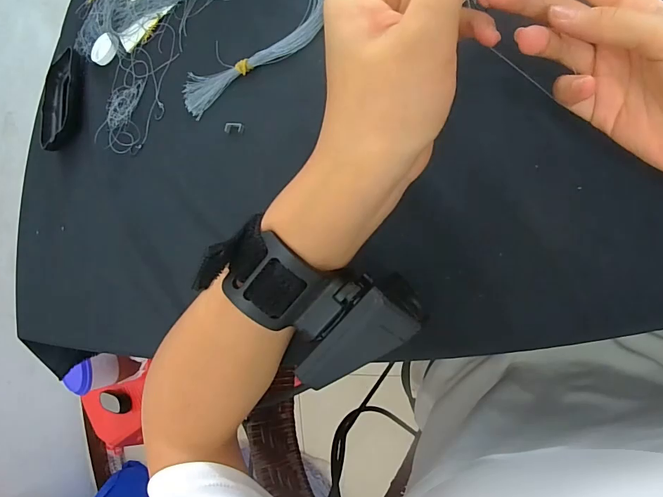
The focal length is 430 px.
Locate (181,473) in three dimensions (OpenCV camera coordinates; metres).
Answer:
(-0.092, 0.126, 0.210)

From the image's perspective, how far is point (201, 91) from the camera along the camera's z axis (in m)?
0.300

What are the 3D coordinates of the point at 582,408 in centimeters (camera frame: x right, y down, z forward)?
(17.5, 12.1, 25.8)

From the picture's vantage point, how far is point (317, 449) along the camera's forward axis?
1013mm

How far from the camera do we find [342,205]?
0.526 ft

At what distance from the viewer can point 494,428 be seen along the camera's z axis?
0.258 metres

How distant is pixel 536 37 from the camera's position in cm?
13.4

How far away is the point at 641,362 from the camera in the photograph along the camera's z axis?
29.4 centimetres

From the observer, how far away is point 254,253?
17.5 cm

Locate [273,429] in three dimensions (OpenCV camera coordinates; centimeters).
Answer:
(-5.1, 14.1, 31.7)

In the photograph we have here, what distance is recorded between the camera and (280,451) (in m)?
0.311

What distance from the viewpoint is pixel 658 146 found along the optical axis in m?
0.138

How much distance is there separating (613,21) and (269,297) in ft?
0.587
